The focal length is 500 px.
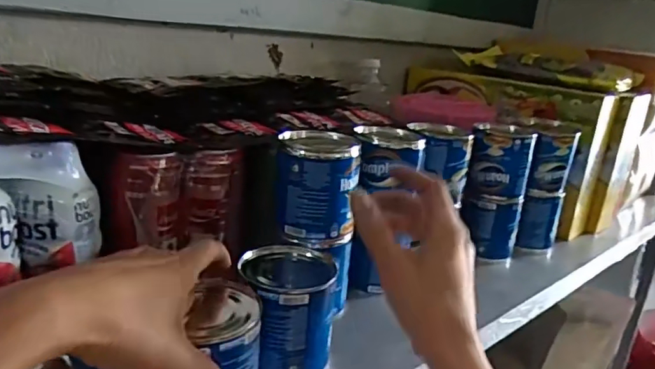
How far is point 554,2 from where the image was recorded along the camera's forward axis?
3.569ft

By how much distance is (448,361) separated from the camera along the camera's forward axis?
0.991ft

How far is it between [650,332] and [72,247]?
1.410 m

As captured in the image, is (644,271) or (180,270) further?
(644,271)

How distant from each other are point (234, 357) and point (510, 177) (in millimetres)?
409

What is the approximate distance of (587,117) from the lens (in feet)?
2.190

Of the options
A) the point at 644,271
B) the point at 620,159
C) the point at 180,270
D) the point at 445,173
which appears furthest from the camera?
the point at 644,271

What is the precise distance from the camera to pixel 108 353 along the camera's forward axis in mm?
232

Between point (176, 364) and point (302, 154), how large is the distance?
207mm

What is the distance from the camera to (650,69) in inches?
30.78

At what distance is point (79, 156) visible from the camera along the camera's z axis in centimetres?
36.0

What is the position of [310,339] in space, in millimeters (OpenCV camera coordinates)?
(-12, 113, 365)

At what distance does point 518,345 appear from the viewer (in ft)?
2.892

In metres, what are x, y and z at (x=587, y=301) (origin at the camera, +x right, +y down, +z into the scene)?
(0.470, 0.211, 0.914)

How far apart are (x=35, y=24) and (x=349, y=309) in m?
0.400

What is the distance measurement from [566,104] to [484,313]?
1.127ft

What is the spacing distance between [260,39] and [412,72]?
30.9cm

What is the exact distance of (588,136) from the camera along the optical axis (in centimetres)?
67.1

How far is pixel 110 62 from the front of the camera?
522 mm

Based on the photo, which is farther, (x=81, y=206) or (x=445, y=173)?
(x=445, y=173)

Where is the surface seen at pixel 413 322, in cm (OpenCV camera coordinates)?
(5.3, 8.6, 31.2)

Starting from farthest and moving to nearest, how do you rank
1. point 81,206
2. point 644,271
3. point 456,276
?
point 644,271 → point 81,206 → point 456,276

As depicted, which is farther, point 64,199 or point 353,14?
point 353,14
